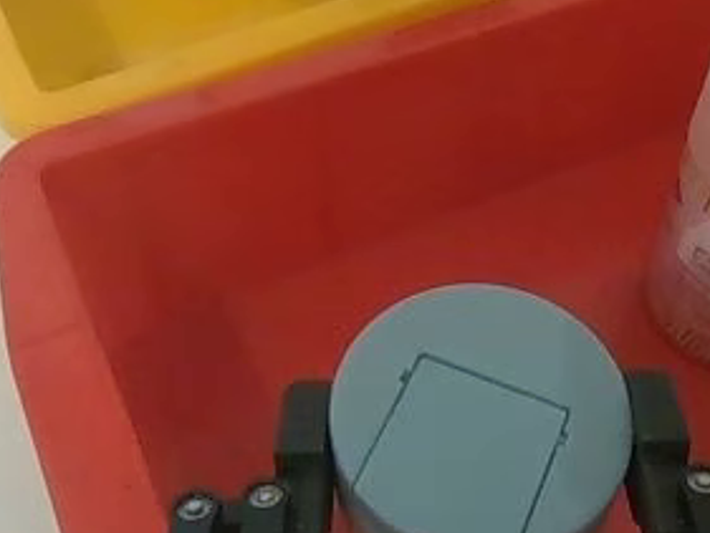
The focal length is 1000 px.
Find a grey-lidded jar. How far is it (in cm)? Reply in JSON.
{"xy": [451, 506], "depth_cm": 15.8}
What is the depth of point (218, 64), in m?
0.23
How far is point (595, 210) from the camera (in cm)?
28.8
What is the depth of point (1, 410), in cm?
24.5
